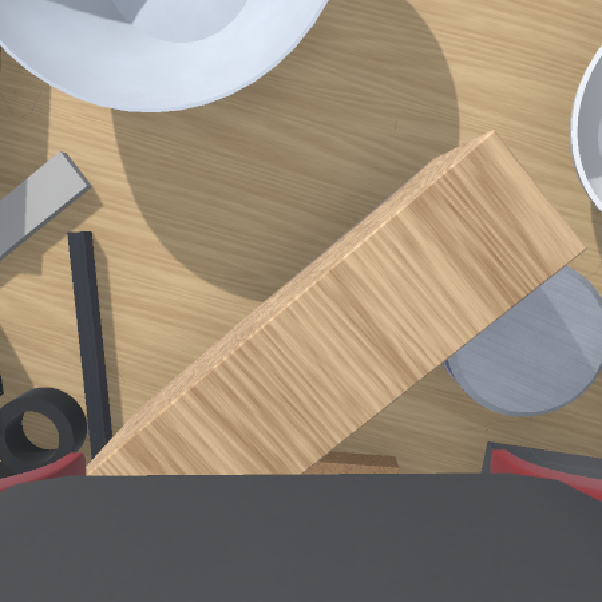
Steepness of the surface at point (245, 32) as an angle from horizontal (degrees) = 47
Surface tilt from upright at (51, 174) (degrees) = 90
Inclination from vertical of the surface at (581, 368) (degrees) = 90
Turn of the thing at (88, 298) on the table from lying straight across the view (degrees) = 88
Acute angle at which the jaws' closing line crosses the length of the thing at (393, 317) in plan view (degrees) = 41
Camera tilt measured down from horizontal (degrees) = 81
